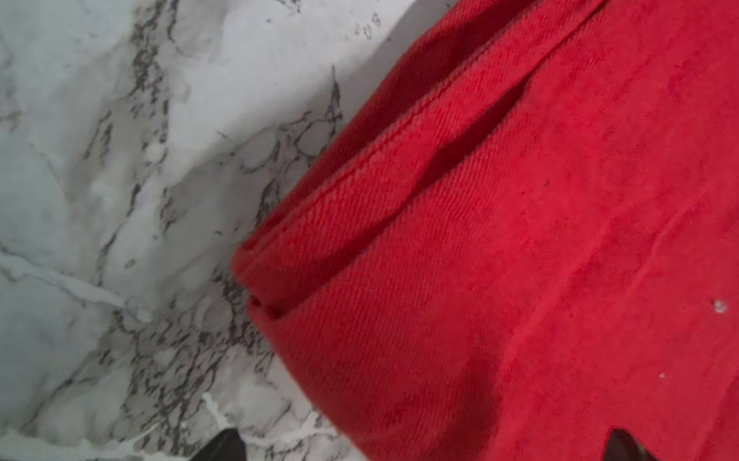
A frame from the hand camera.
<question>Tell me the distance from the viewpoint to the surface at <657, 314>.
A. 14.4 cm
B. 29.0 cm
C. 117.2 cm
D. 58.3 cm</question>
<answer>A. 14.4 cm</answer>
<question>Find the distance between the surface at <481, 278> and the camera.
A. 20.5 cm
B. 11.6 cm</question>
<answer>B. 11.6 cm</answer>
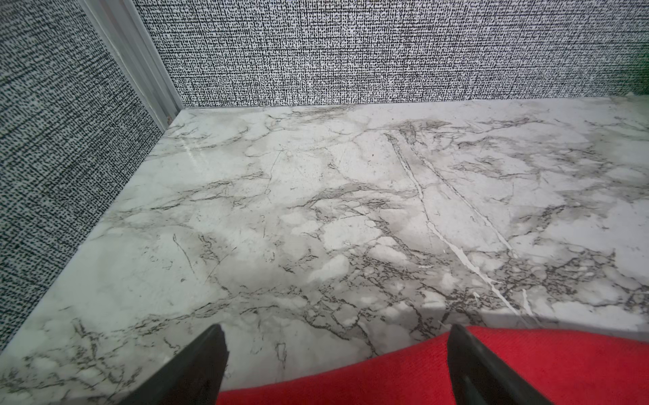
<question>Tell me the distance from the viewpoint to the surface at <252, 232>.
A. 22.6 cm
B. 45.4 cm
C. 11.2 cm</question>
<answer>A. 22.6 cm</answer>
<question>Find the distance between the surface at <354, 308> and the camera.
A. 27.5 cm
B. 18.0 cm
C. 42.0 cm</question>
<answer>B. 18.0 cm</answer>
